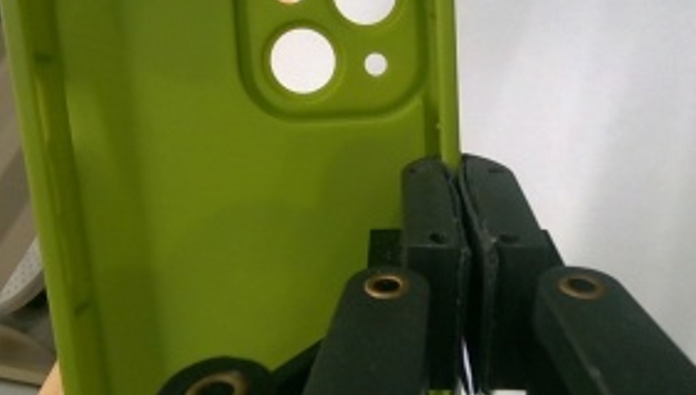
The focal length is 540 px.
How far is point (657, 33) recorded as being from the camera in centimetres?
24.9

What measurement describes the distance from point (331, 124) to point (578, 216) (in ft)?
0.530

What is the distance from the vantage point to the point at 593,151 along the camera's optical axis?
0.242m

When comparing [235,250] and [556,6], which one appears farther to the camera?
[556,6]

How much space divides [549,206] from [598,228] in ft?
0.085

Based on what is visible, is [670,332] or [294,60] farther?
[294,60]

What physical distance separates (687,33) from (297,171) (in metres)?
0.226

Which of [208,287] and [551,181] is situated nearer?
[208,287]

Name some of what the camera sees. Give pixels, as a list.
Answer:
- green phone case (181, 181)

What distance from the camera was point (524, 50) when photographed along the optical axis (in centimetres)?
29.6

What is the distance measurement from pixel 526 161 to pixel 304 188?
17.8 cm

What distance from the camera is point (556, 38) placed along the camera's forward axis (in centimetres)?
28.6

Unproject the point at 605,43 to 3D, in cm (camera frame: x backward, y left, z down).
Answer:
(-26.5, -13.5, -8.1)

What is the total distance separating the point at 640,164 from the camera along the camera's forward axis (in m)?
0.226

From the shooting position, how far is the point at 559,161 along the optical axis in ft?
0.823

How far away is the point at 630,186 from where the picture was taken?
0.224 meters

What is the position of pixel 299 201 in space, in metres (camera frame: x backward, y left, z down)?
(-0.115, 0.010, 0.001)

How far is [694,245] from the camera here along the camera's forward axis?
0.649ft
